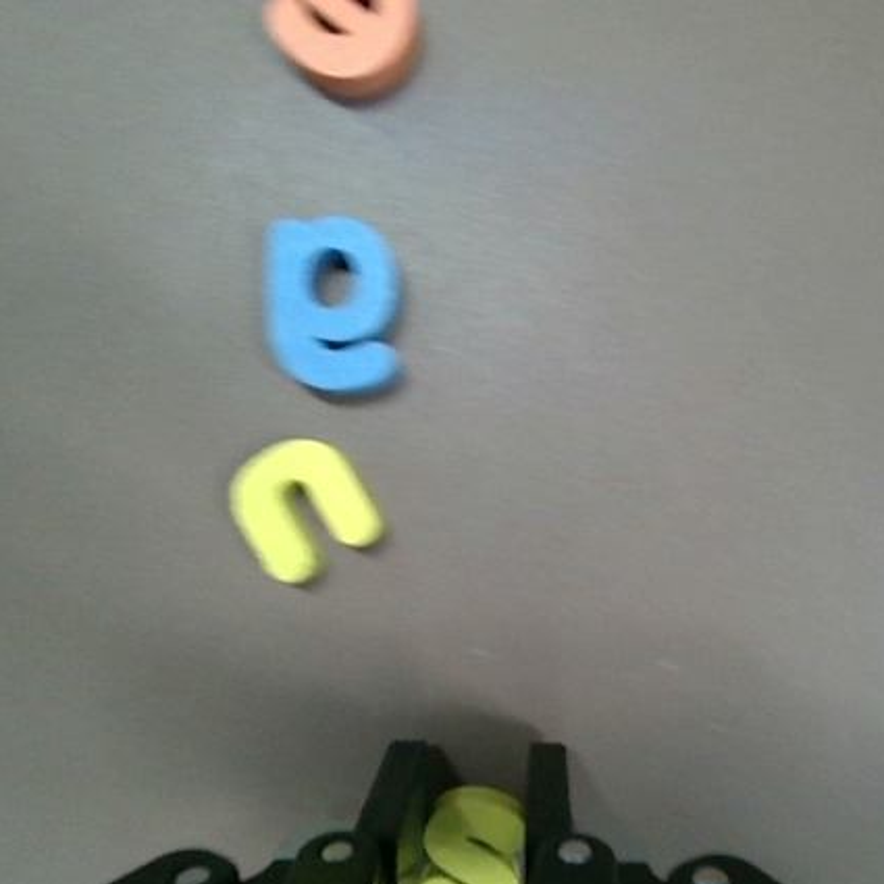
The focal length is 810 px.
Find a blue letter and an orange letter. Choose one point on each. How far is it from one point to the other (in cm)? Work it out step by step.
Blue letter: pixel (331, 304), depth ≈ 16.0 cm
Orange letter: pixel (344, 40), depth ≈ 15.3 cm
Difference in the image plane ≈ 4.9 cm
Depth difference = 16.0 - 15.3 = 0.7 cm
Straight-line distance = √(difference in the image plane² + depth difference²) = √(4.9² + 0.7²) = 4.9 cm
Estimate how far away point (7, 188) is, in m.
0.161
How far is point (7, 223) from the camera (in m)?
0.161
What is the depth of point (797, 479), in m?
0.162
